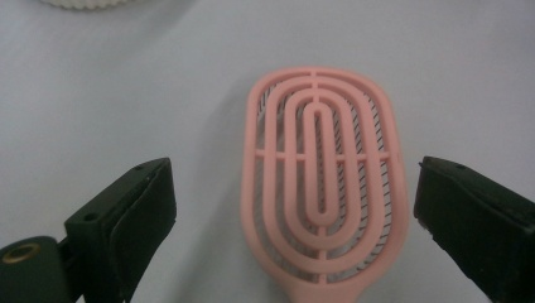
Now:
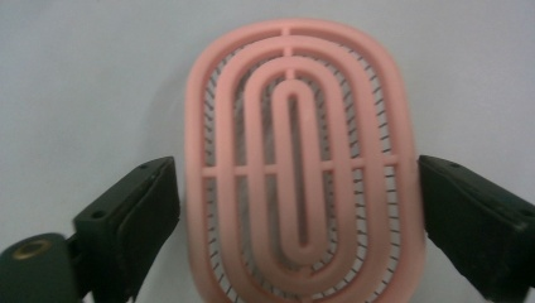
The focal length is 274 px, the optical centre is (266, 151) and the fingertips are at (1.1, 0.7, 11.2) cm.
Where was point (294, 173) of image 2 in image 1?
[317, 160]
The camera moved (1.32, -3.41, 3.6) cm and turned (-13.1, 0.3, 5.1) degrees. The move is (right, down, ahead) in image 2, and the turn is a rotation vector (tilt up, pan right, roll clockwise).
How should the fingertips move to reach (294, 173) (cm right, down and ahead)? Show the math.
Match in image 1: (317, 160)
Lens distortion: small
Without the rotation = (317, 160) rotated by (13.1, -0.3, -5.1) degrees = (314, 92)
Disparity in y = 92 - 173 = -81 px
Pixels from centre = 92 - 151 = -59 px
Depth = (focal length * move down - pixels from centre * move ahead) / disparity = (274 * (-3.41) - (-59) * 3.6) / (-81) = (-934.34 - (-212.4)) / (-81) = -721.94 / (-81) = 8.9 cm
Right of the camera = (x - centre x) * depth / focal length = (294 - 266) * 8.9 / 274 = 0.9 cm
Down from the camera = (y - centre y) * depth / focal length = (173 - 151) * 8.9 / 274 = 0.7 cm
From the fingertips = (right, down, depth) - fingertips = (0.9, 0.7, 8.9) - (1.1, 0.7, 11.2) = (-0.2, 0.0, -2.3) cm
Between the fingers? yes
